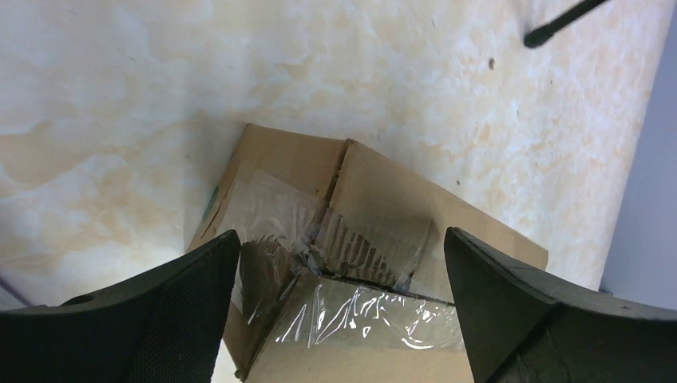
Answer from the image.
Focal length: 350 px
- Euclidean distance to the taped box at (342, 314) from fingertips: 35 mm.
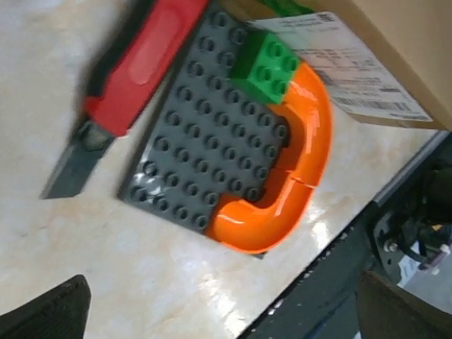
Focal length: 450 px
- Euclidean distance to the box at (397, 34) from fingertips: 170 mm.
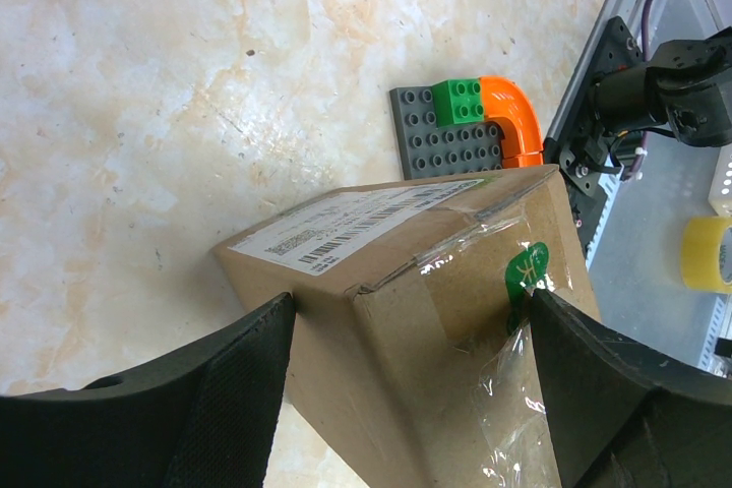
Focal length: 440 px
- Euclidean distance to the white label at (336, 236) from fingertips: 42 mm.
